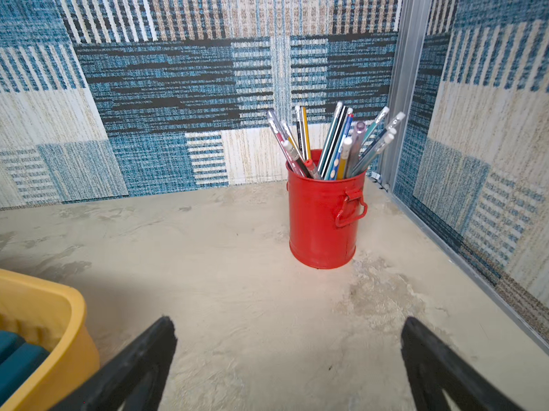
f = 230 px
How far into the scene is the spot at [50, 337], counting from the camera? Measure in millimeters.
228mm.
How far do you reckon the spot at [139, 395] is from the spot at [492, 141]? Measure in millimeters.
401mm.
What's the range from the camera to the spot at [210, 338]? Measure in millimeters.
227mm.
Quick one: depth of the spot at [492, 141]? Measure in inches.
11in.
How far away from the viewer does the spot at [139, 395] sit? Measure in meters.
0.08m.
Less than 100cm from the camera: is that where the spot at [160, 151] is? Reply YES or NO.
YES.
